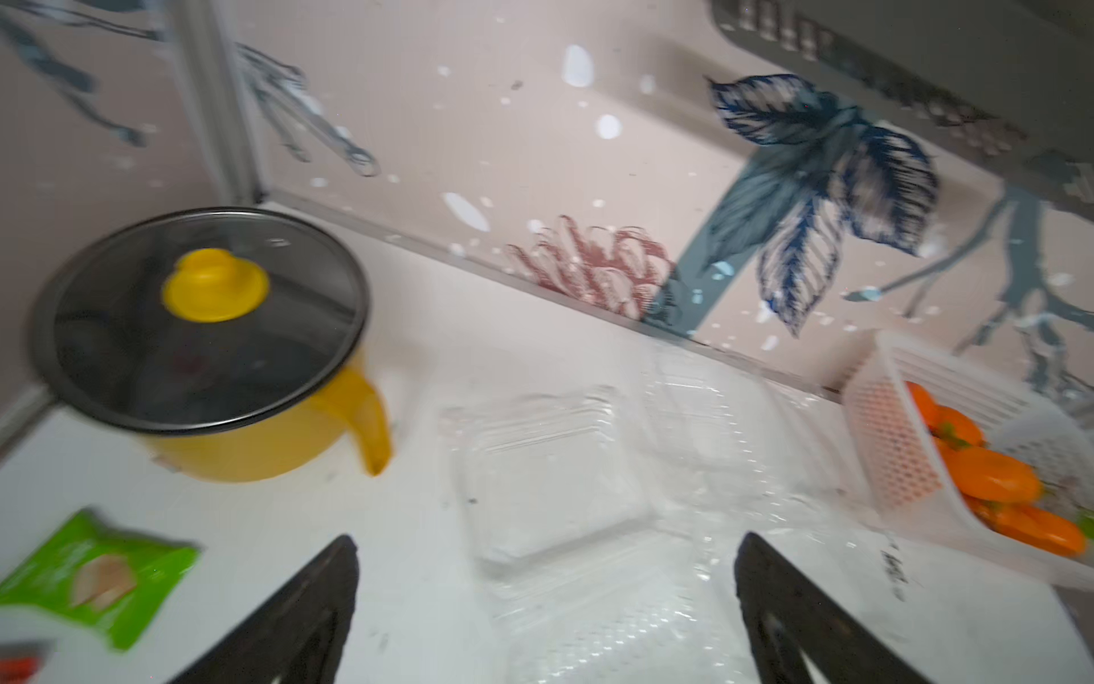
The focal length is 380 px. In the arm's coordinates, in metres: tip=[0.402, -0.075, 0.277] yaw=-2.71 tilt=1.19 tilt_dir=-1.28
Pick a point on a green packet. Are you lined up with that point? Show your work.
Green packet: pixel (100, 575)
Where the gripper would land if lowered vertically: (429, 634)
Offset right in the image ≈ -0.207 m
Offset up in the image ≈ 0.023 m
Image right, in the arm's axes = (cos(yaw), sin(yaw)) = (cos(-2.71), sin(-2.71)) = (-0.908, -0.418)
Image up, in the arm's axes = (-sin(yaw), cos(yaw)) = (0.418, -0.908)
Move = offset right * image right + offset up * image up = -0.207 * (-0.908, -0.418) + 0.023 * (0.418, -0.908) = (0.198, 0.066) m
Target = tip + move = (0.402, -0.075) + (0.198, 0.066) = (0.600, -0.009) m
Distance to move = sqrt(0.198^2 + 0.066^2) = 0.209 m
Lined up (within 0.02 m)? 0.209 >= 0.02, so no
